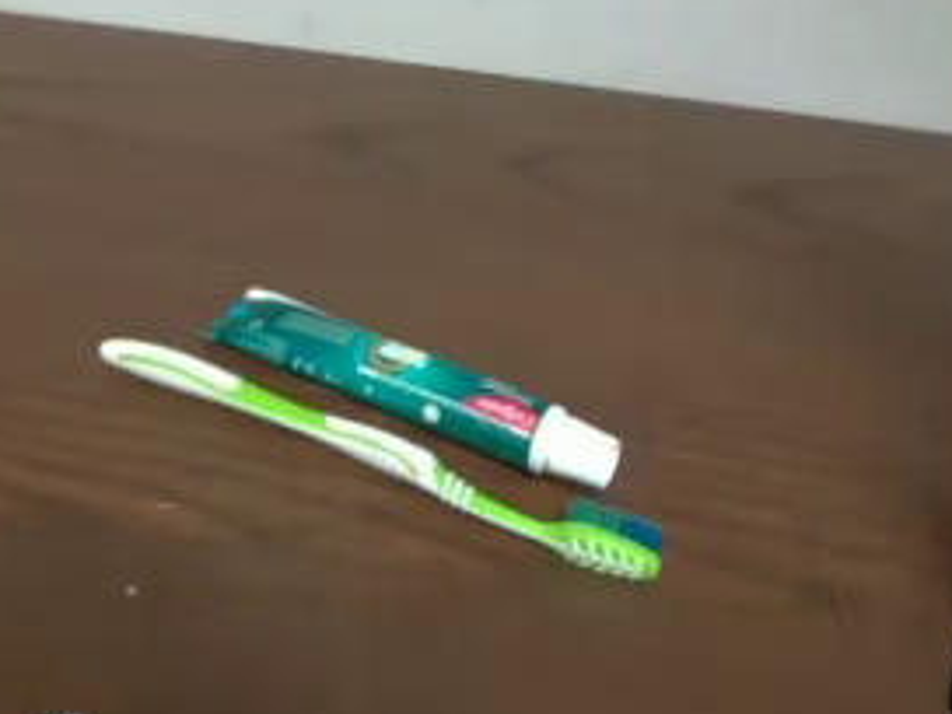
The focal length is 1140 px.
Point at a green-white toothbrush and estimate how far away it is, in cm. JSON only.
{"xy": [603, 540], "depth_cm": 32.3}
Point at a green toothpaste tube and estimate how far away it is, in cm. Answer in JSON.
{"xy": [470, 407], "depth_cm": 35.1}
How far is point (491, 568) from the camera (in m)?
0.321
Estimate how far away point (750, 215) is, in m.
0.518
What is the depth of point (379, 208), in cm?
48.3
